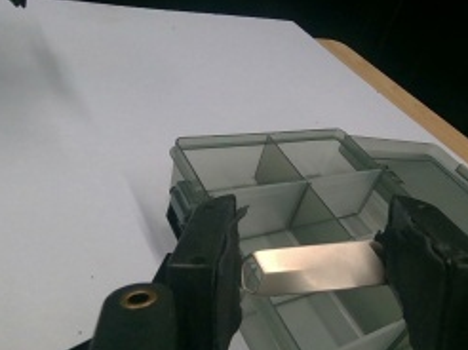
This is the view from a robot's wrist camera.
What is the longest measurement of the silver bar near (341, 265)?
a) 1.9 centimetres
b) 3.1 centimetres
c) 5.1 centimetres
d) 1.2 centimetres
b
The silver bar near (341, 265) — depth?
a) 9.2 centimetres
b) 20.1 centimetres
a
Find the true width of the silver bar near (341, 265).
1.0 centimetres
